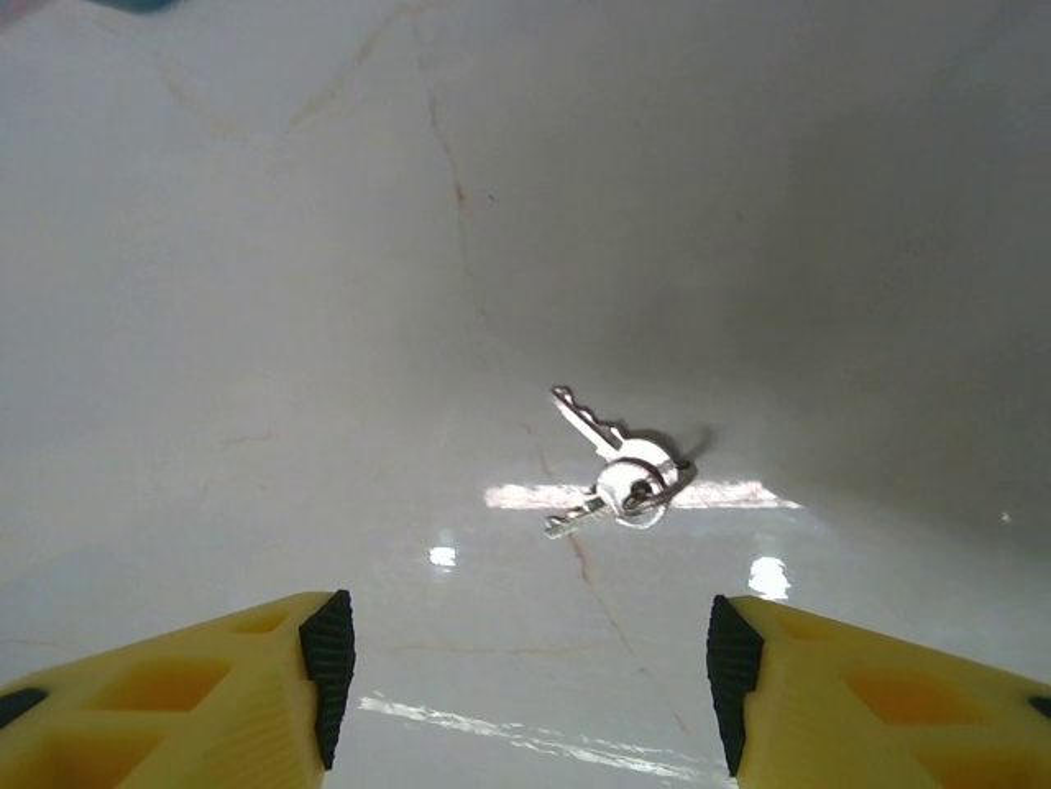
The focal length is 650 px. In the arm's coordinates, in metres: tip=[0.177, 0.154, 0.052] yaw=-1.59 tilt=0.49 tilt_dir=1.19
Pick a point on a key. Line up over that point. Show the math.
Key: pixel (611, 470)
Where the gripper would land: (621, 509)
Offset right in the picture ≈ -0.002 m
Offset up in the picture ≈ 0.008 m
Picture right, in the arm's axes = (cos(yaw), sin(yaw)) = (cos(-1.59), sin(-1.59)) = (-0.019, -1.000)
Picture up, in the arm's axes = (-sin(yaw), cos(yaw)) = (1.000, -0.019)
Move = offset right × picture right + offset up × picture up = -0.002 × (-0.019, -1.000) + 0.008 × (1.000, -0.019) = (0.008, 0.002) m
Target = tip + move = (0.177, 0.154) + (0.008, 0.002) = (0.185, 0.156) m
Distance to move = √(0.008² + 0.002²) = 0.008 m
Lined up to begin with (within 0.02 m)? 0.008 < 0.02, so yes
